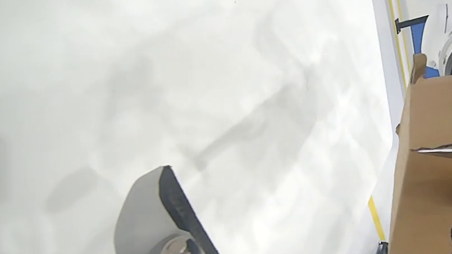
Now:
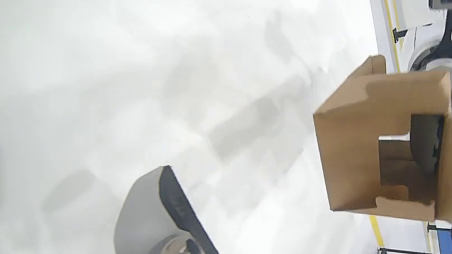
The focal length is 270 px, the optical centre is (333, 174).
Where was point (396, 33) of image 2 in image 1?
[398, 24]
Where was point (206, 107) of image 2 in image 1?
[192, 104]
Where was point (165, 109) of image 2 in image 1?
[145, 107]
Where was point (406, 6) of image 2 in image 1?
out of view
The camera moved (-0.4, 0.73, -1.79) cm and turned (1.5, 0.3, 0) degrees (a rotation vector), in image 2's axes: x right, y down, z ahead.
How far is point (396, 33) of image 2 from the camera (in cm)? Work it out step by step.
Same point in image 1: (398, 24)
Lens distortion: small
With the camera's turn undone = (398, 24) rotated by (-1.5, -0.3, 0) degrees = (396, 33)
Parallax in x = 396 − 396 = 0 px, too small to triangulate
Depth by eye ≈ 280.9 cm
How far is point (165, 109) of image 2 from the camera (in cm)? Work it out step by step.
Same point in image 1: (145, 107)
Lens distortion: too large to triangulate
Depth by eye ≈ 19.8 cm
